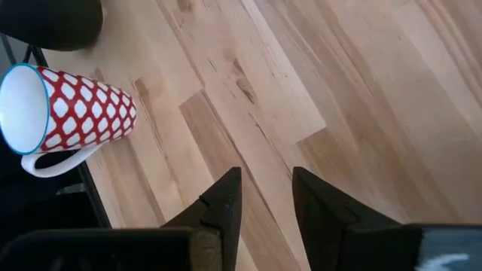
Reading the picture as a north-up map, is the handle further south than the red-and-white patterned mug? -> yes
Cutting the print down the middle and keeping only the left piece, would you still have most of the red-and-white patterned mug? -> yes
